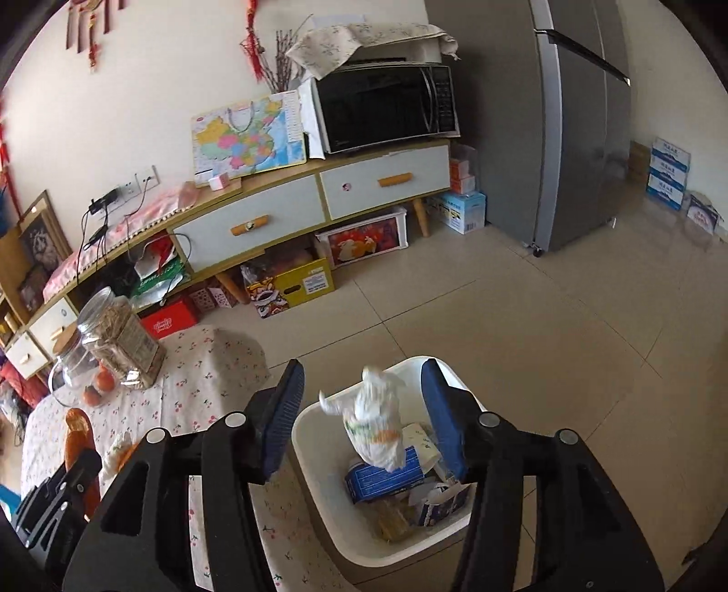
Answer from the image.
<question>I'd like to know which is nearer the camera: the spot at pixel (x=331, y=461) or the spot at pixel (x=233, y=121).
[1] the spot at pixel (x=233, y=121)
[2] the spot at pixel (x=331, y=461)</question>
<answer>2</answer>
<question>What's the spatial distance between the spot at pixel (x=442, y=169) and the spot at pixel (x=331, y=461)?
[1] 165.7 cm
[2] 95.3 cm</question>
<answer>2</answer>
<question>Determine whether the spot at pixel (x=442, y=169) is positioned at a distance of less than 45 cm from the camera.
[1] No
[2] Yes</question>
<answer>1</answer>
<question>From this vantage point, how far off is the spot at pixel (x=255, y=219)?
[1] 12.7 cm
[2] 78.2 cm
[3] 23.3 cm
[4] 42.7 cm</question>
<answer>2</answer>
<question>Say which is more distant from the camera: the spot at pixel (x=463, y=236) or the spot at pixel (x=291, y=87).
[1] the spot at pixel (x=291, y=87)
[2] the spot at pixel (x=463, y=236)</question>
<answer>2</answer>
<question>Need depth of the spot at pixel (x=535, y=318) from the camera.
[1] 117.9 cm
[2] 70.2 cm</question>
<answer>2</answer>
